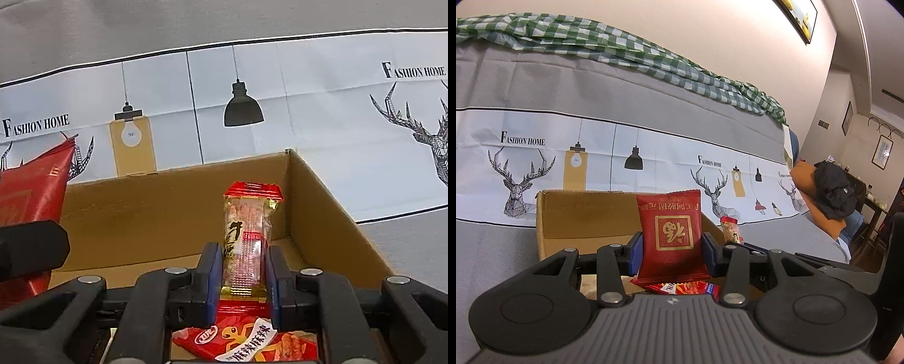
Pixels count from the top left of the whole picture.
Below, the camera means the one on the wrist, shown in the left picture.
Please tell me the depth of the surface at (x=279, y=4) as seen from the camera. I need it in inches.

22.4

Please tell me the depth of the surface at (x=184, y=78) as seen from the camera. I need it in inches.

22.5

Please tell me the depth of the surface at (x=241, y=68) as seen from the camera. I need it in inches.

22.7

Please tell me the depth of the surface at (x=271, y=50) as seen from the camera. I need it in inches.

22.7

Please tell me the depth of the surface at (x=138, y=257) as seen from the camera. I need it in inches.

16.2

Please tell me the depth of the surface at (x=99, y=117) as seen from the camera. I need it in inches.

22.4

